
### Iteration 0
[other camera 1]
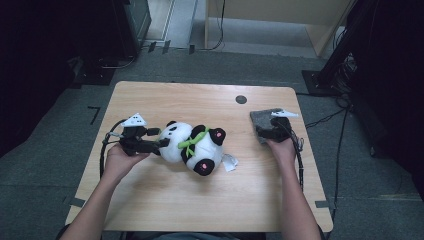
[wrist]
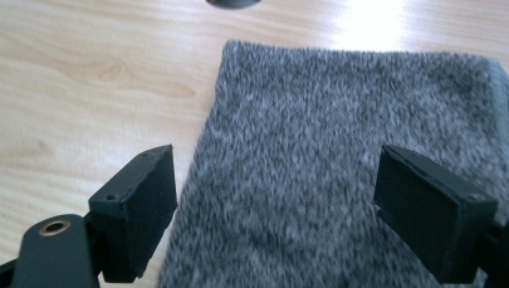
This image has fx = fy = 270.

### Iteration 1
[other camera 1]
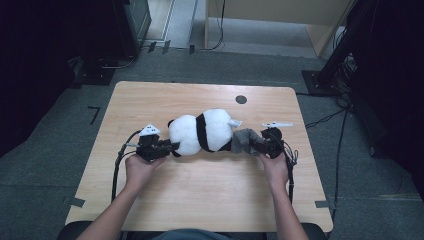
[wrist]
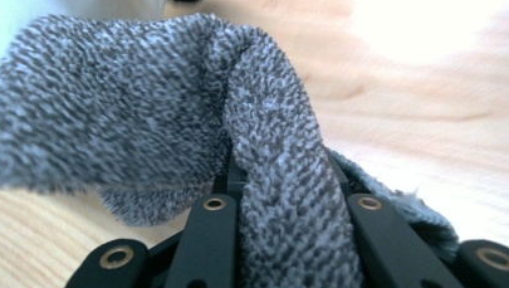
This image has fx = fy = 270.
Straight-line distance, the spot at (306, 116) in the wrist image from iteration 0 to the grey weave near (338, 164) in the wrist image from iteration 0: 28 mm.
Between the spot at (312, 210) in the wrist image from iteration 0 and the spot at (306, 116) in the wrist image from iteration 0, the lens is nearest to the spot at (312, 210) in the wrist image from iteration 0.
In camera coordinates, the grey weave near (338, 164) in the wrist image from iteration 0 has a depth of 119 mm.
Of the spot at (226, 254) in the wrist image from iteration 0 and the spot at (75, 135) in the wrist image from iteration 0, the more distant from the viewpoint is the spot at (75, 135) in the wrist image from iteration 0.
